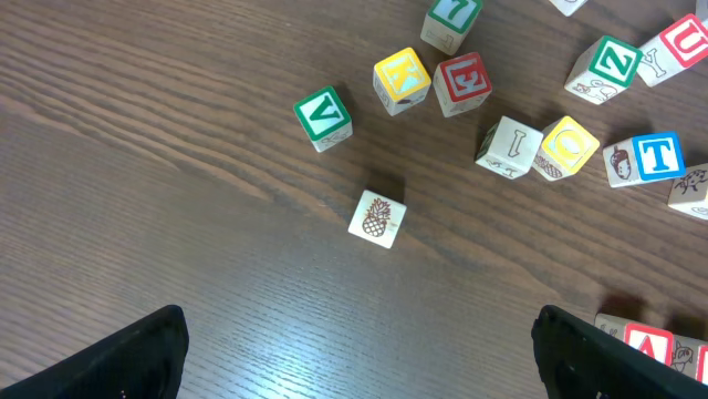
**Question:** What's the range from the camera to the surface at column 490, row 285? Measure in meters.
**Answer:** Roughly 0.256 m from the viewpoint.

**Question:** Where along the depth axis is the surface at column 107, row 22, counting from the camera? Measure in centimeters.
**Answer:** It's roughly 28.5 cm from the lens.

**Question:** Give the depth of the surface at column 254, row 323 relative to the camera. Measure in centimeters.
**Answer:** Its depth is about 25.6 cm.

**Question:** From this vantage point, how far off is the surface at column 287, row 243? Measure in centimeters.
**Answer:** It's roughly 26.2 cm from the lens.

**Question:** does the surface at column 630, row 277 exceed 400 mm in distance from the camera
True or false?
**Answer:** False.

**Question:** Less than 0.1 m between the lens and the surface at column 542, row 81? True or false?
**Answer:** False.

